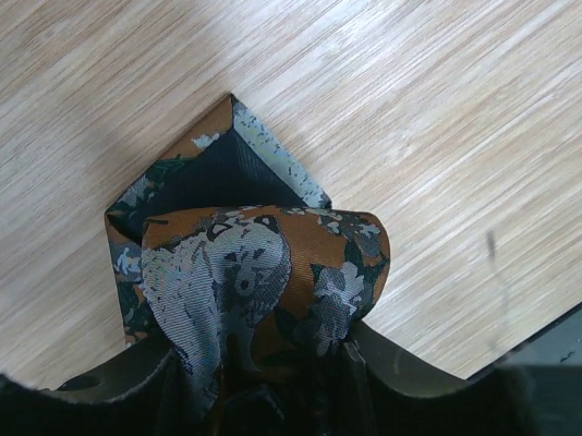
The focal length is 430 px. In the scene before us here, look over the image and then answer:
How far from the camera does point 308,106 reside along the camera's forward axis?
14.3cm

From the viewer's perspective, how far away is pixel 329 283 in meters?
0.102

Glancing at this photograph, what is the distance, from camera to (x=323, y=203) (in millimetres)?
156

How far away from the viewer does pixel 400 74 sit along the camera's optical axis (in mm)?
149

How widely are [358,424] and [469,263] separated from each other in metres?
0.168

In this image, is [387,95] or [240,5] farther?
[387,95]

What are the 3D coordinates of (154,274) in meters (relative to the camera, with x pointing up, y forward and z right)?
(-0.013, 0.096, -0.031)

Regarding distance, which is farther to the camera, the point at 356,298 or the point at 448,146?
the point at 448,146

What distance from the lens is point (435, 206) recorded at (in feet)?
0.618

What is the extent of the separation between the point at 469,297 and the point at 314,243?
163 millimetres

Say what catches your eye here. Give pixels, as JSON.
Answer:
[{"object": "brown paisley tie", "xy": [254, 277]}]

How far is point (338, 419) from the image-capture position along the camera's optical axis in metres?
0.089

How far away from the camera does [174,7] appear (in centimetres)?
11.4

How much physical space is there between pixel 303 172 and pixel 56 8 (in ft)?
0.273

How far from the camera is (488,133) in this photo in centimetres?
17.7

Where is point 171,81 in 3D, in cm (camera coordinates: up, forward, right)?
(3.9, 12.4, -3.4)

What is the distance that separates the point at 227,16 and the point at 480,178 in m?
0.127

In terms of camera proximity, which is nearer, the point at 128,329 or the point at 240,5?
the point at 240,5
